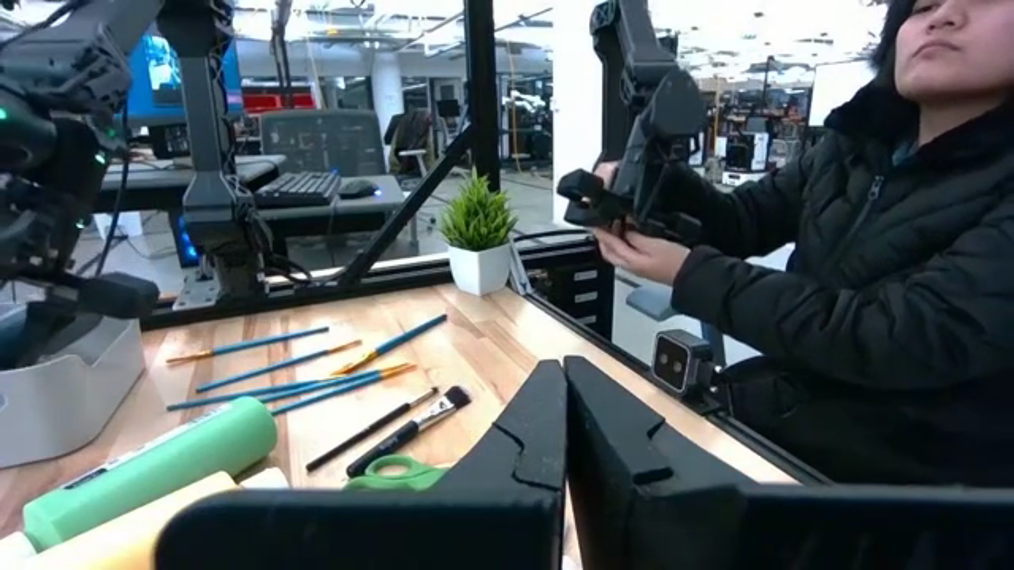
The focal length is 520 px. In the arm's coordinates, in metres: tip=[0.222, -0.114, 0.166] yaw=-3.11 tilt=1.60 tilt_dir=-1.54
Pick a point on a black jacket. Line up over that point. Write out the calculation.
Black jacket: pixel (881, 319)
Spot straight below the gripper: below the picture
Error right in the picture ≈ 0.299 m
Error up in the picture ≈ 0.304 m
Picture right, in the arm's axes = (cos(yaw), sin(yaw)) = (cos(-3.11), sin(-3.11)) = (-1.000, -0.032)
Picture up, in the arm's axes = (-sin(yaw), cos(yaw)) = (0.032, -1.000)
Move = error right · picture right + error up · picture up = 0.299 · (-1.000, -0.032) + 0.304 · (0.032, -1.000) = (-0.289, -0.314) m
Goal = tip + move = (0.222, -0.114) + (-0.289, -0.314) = (-0.067, -0.428) m
Length of the move = √((-0.289)² + (-0.314)²) = 0.427 m
Lined up before the move (within 0.02 m)? 0.427 ≥ 0.02, so no
